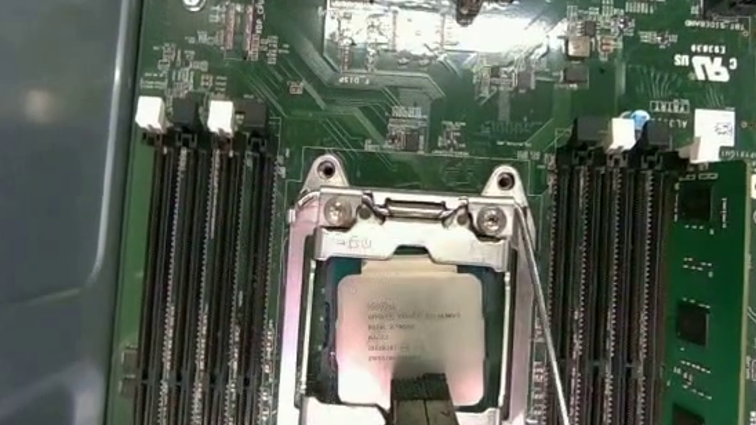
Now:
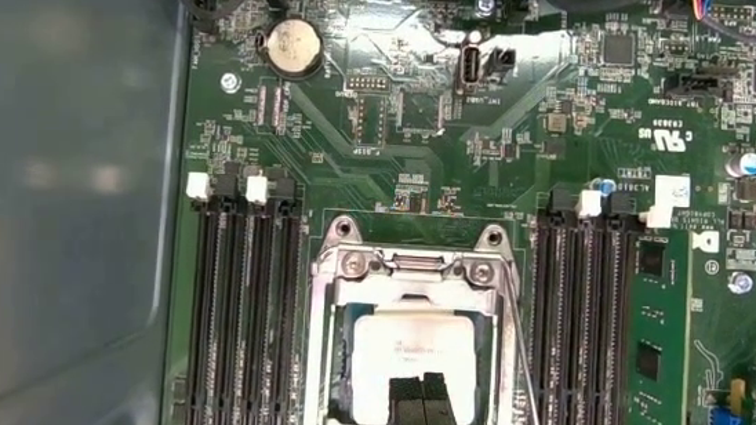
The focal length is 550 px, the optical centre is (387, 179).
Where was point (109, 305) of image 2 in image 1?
[31, 249]
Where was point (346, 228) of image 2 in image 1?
[330, 169]
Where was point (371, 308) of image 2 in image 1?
[359, 264]
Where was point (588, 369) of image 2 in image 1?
[617, 336]
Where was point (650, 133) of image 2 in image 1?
[688, 60]
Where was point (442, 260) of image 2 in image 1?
[443, 206]
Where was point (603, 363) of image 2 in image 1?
[635, 329]
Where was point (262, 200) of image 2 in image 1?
[228, 131]
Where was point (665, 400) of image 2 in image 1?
[716, 369]
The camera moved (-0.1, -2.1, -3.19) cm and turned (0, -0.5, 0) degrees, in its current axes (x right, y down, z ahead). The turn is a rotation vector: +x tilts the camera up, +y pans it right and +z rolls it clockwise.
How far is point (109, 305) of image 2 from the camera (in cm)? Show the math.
Same point in image 1: (31, 249)
Lens distortion: small
Corrected for the turn = (31, 249) rotated by (0, 0.5, 0) degrees = (38, 249)
Parallax in x = 38 - 109 = -71 px
Pixels from centre = 38 - 387 = -349 px
Depth = (focal length × move right - pixels from centre × move ahead) / parallax = (550 × (-0.1) - (-349) × (-3.19)) / (-71) = (-55 - 1113.31) / (-71) = -1168.31 / (-71) = 16.5 cm
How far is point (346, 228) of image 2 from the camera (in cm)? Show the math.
Same point in image 1: (330, 169)
Lens distortion: small
Corrected for the turn = (330, 169) rotated by (0, 0.5, 0) degrees = (335, 169)
Parallax in y = 169 - 228 = -59 px
Pixels from centre = 169 - 179 = -10 px
Depth = (focal length × move down - pixels from centre × move ahead) / parallax = (550 × (-2.1) - (-10) × (-3.19)) / (-59) = (-1155 - 31.9) / (-59) = -1186.9 / (-59) = 20.1 cm
